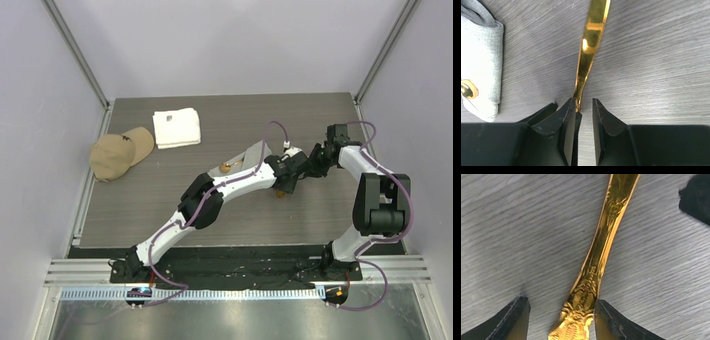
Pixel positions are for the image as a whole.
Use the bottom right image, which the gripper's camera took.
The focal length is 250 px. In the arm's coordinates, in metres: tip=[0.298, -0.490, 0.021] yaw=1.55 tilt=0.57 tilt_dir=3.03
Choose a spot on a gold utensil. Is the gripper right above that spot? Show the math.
Gold utensil: at (606, 229)
Spot straight below the gripper: (559, 301)
Gap right in the picture ≈ 0.026 m
Gap up in the picture ≈ 0.045 m
Picture right, in the arm's axes = (cos(yaw), sin(yaw)) = (cos(1.55), sin(1.55)) = (0.021, 1.000)
Picture up, in the arm's axes = (-sin(yaw), cos(yaw)) = (-1.000, 0.021)
Move = gap right * picture right + gap up * picture up = 0.026 * (0.021, 1.000) + 0.045 * (-1.000, 0.021) = (-0.044, 0.027) m
New position = tip + move = (0.298, -0.490) + (-0.044, 0.027) = (0.254, -0.463) m
Length of the move = sqrt((-0.044)^2 + 0.027^2) = 0.052 m
Lined up (within 0.02 m)? 0.052 >= 0.02, so no
